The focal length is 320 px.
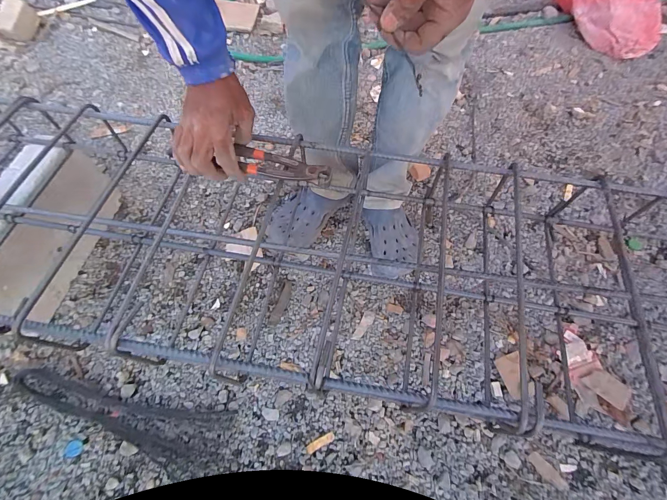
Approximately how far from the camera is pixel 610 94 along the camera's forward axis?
0.959 meters

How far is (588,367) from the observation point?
62.8cm

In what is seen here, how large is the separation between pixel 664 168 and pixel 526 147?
0.346 m

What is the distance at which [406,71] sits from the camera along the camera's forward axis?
0.495 meters

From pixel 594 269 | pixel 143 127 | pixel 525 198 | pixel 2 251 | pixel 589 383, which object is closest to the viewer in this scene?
pixel 2 251

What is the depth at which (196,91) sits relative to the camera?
38.8cm

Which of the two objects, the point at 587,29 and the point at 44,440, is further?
the point at 587,29

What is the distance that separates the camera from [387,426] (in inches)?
23.12

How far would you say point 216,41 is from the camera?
1.191 ft

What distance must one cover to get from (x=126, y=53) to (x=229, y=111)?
1.037m

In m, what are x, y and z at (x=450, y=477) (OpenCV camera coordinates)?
(0.204, 0.397, 0.552)

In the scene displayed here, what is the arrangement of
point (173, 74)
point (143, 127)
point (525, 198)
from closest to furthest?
point (525, 198) < point (143, 127) < point (173, 74)

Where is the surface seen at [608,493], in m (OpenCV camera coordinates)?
(0.480, 0.426, 0.553)

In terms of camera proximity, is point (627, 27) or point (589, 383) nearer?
point (589, 383)

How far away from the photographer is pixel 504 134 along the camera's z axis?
896 millimetres

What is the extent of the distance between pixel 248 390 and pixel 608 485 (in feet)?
2.186

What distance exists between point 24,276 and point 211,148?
1.603 ft

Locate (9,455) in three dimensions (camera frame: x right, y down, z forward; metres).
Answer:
(-0.560, 0.356, 0.548)

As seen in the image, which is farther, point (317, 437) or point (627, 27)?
point (627, 27)

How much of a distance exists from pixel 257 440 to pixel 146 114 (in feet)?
3.030

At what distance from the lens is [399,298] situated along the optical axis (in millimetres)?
704

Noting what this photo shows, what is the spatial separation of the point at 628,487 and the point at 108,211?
117.5 cm

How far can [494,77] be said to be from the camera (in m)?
0.994
